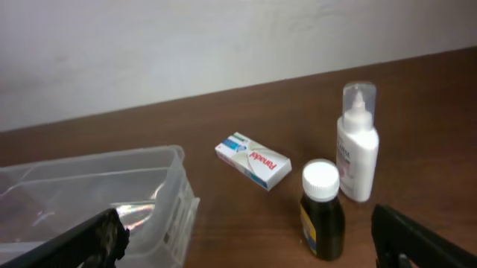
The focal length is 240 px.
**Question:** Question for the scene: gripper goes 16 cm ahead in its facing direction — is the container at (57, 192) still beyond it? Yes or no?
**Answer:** yes

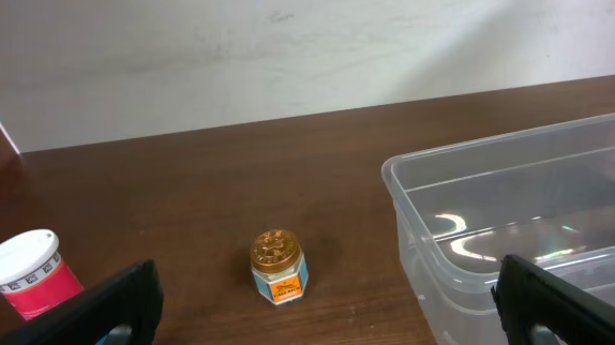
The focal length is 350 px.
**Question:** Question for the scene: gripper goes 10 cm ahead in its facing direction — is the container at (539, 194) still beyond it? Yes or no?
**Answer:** yes

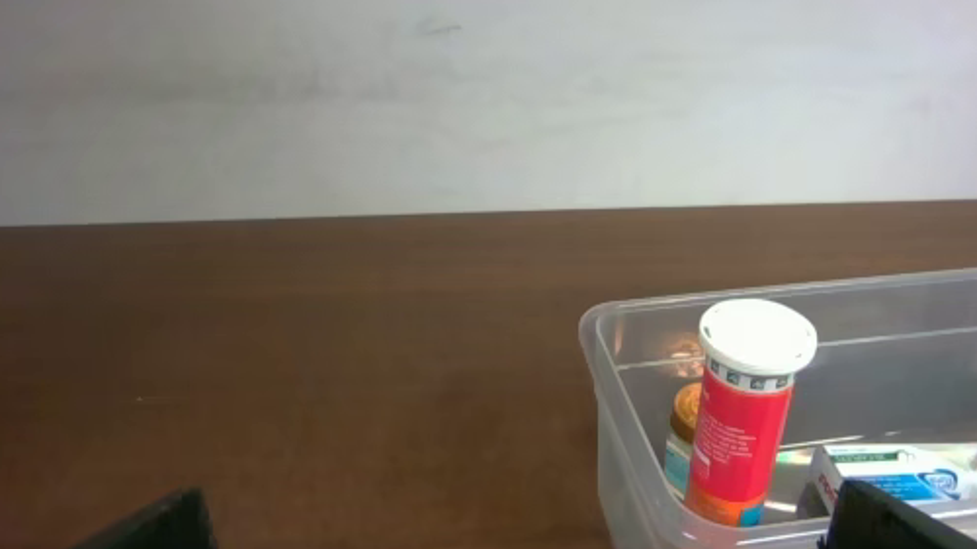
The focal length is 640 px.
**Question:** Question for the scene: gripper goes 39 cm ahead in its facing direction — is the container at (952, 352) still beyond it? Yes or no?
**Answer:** no

